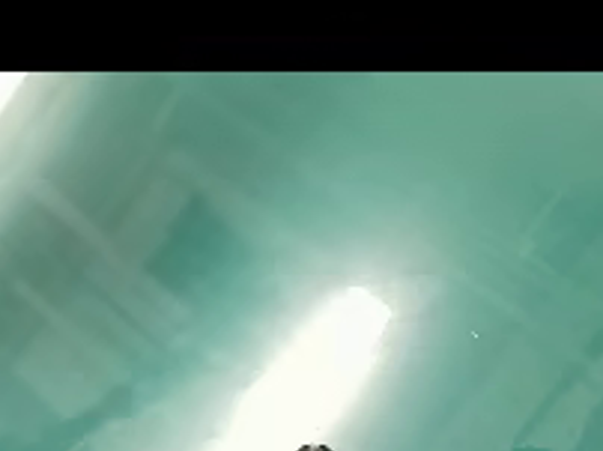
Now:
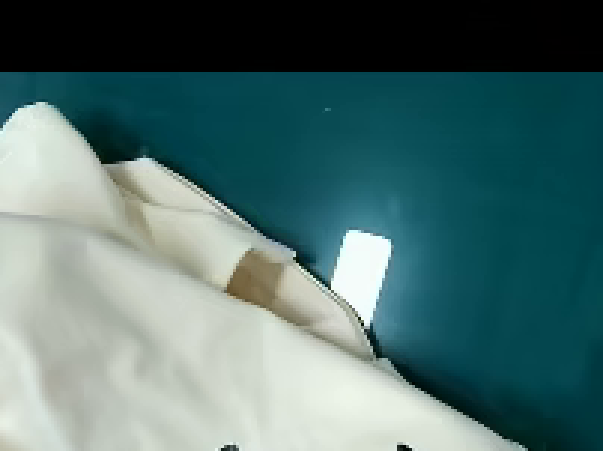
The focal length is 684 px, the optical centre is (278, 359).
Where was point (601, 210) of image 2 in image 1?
out of view
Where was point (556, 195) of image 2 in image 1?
out of view
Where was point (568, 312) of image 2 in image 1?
out of view
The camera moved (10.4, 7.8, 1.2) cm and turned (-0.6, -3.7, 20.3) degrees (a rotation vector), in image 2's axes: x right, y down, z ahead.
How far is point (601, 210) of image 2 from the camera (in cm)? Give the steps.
Match in image 1: out of view, so can't triangulate
Depth ≈ 32.5 cm
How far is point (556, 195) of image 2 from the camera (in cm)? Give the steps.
Match in image 1: out of view, so can't triangulate
Depth ≈ 33.2 cm
